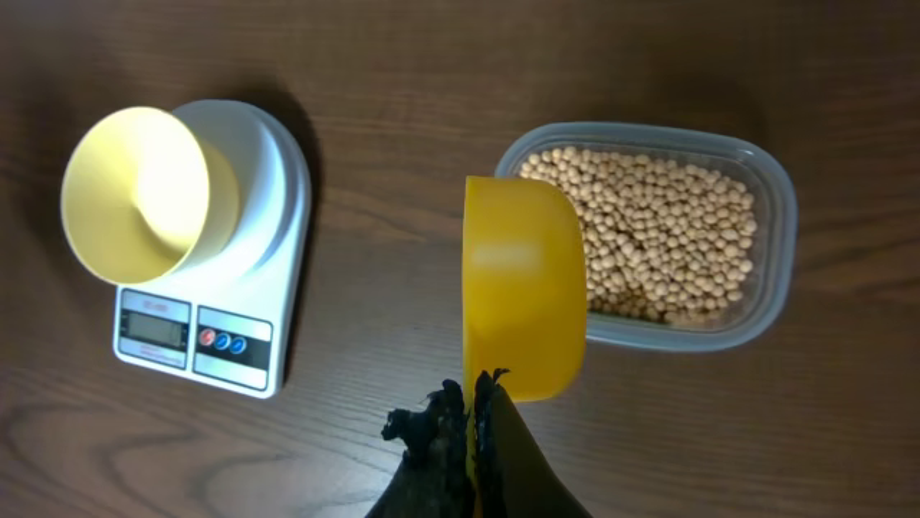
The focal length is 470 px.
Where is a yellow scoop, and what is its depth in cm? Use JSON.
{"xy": [525, 301], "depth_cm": 10.8}
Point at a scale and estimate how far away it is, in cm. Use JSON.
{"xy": [203, 318], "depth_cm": 36.1}
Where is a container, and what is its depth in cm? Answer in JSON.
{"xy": [713, 151], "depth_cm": 25.4}
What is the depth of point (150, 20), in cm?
40.9
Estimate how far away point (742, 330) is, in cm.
24.0
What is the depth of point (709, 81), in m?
0.317
